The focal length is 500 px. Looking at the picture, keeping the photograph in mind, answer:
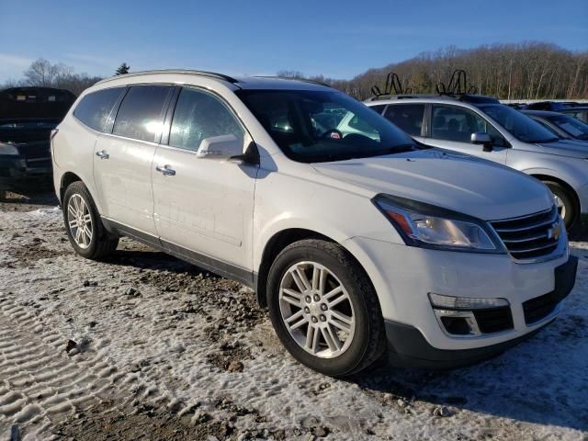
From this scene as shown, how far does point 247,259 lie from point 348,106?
1.74 m

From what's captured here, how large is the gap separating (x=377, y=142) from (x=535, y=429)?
7.06 ft

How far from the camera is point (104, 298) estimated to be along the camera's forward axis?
162 inches

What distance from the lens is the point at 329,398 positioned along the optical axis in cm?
274

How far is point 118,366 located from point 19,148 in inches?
246

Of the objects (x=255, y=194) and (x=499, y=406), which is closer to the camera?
(x=499, y=406)

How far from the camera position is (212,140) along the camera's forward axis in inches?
126

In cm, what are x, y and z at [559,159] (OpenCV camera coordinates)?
(326, -75, 613)

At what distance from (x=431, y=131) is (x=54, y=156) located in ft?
15.9

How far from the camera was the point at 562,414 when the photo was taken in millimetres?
2564

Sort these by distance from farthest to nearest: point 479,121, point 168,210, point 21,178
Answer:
point 21,178 > point 479,121 > point 168,210

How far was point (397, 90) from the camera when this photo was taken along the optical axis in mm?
10258

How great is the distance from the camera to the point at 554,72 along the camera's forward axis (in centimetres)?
7381

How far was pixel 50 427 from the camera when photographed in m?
2.46

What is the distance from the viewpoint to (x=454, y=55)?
7825cm

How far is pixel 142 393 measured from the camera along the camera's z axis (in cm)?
276

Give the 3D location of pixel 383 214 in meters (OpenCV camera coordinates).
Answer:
(0.46, -0.03, 2.58)

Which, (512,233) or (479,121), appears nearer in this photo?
(512,233)

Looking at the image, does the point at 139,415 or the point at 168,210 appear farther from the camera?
the point at 168,210

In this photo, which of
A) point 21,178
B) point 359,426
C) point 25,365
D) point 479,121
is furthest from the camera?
point 21,178

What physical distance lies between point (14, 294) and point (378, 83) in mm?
51792

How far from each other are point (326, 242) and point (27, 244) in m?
4.27

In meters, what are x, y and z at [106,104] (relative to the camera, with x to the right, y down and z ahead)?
(-1.82, -1.13, 4.82)
